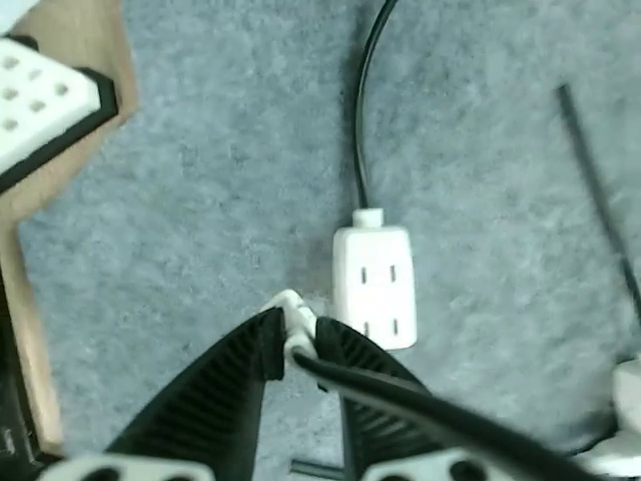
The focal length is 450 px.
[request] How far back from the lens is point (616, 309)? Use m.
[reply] Roughly 0.216 metres
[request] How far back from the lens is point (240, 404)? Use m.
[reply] Roughly 0.093 metres
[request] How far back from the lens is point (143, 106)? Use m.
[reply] Roughly 0.165 metres
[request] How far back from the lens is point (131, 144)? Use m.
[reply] Roughly 0.166 metres
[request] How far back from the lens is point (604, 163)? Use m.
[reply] Roughly 0.208 metres
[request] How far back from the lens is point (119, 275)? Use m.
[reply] Roughly 0.174 metres
